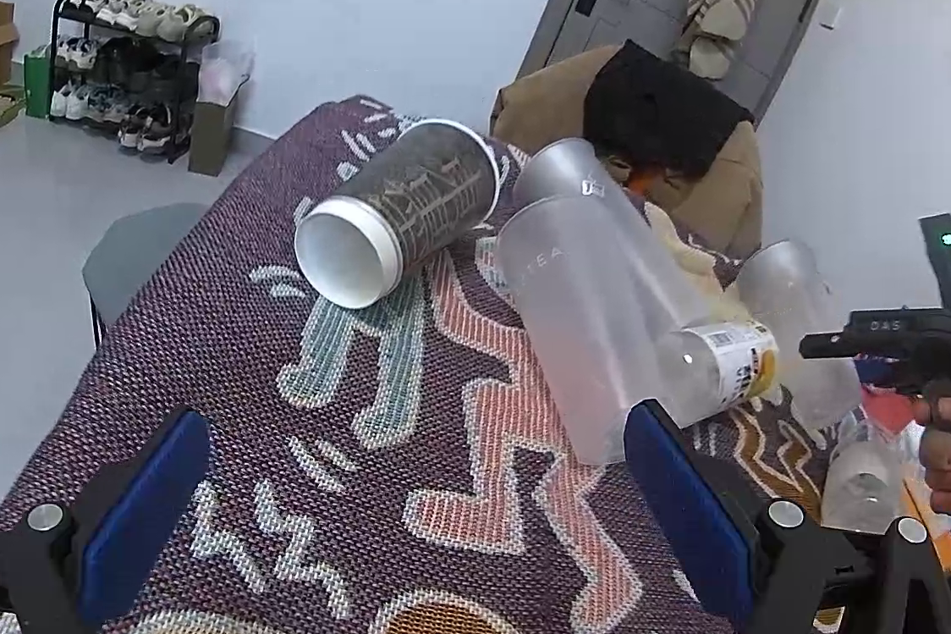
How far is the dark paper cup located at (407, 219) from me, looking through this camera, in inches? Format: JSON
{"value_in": 11.2}
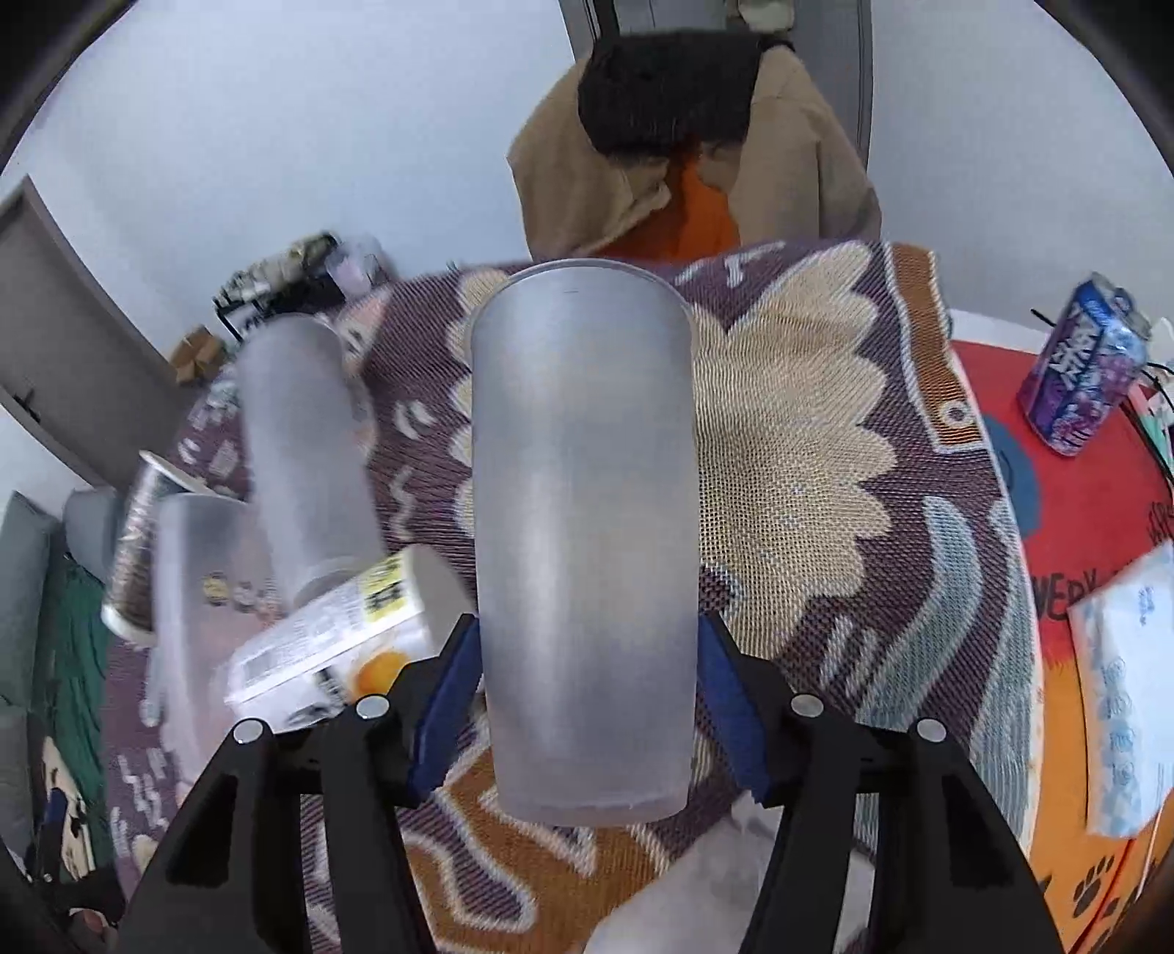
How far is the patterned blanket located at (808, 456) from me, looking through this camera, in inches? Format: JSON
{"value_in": 7.9}
